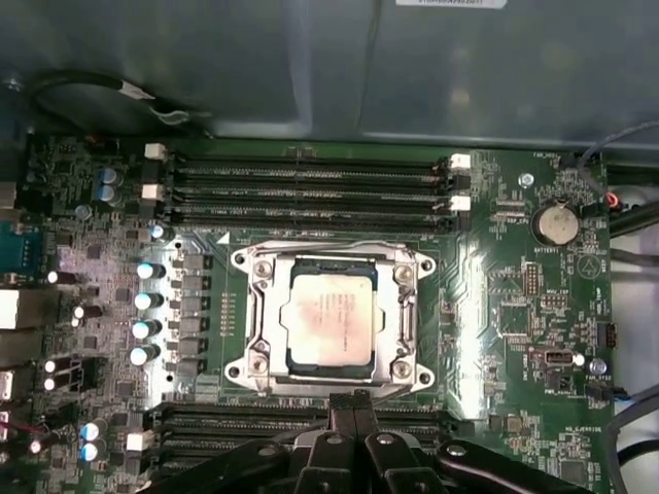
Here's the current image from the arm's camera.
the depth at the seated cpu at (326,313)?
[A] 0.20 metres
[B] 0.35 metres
A
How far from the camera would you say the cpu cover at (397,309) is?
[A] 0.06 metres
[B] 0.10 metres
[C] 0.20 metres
C
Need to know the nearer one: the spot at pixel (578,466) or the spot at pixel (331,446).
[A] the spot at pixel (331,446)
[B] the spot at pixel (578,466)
A
